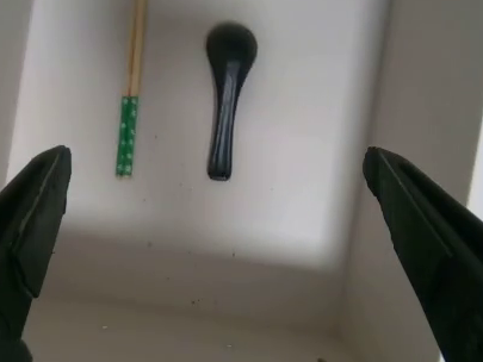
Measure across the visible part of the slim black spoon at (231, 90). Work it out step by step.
Physical span ≈ 13.2 cm
Endpoints: (231, 23), (231, 173)
Span in pixels = 173 - 23 = 150 px
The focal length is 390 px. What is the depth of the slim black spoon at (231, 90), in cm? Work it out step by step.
Distance = focal length · physical span / span in pixels = 390 · 13.2 / 150 = 34.3 cm
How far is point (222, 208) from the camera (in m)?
0.364
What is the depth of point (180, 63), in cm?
35.5
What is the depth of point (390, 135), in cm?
32.1
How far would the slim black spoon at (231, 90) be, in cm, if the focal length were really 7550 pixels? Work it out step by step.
Distance = focal length · physical span / span in pixels = 7550 · 13.2 / 150 = 664.4 cm
